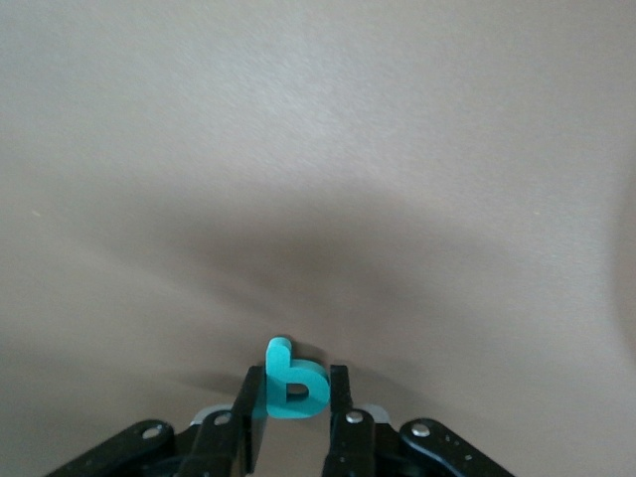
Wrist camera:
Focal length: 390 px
Pixel column 39, row 218 is at a depth of 0.152 meters.
The depth of pixel column 250, row 66 is 0.144 meters.
In the real scene, pixel column 598, row 193 and pixel column 39, row 218 are separated by 0.226 meters, point to point.
The camera sees pixel column 490, row 31 at a depth of 0.144 meters.
The straight-line distance between pixel column 60, row 151 and pixel column 245, row 79 is 0.077 meters.
